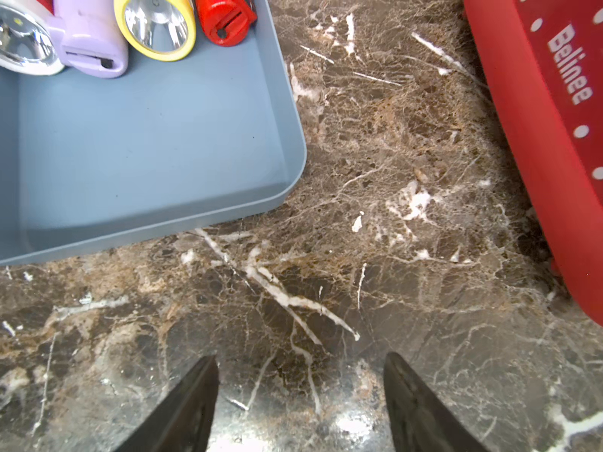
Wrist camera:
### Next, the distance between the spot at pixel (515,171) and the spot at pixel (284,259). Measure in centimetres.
Somewhere around 18.7 cm.

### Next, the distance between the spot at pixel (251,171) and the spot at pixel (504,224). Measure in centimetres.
Somewhere around 18.4 cm.

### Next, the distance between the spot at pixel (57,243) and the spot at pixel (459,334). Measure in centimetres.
Somewhere around 25.9 cm.

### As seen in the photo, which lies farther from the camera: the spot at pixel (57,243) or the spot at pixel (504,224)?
The spot at pixel (504,224) is the more distant one.

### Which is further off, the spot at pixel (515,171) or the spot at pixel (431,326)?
That would be the spot at pixel (515,171).

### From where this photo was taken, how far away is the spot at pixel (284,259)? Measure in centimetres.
Looks like 16.6 cm.

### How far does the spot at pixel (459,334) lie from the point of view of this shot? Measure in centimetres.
About 16.4 cm.

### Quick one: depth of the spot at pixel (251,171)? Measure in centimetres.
Its depth is about 17.6 cm.

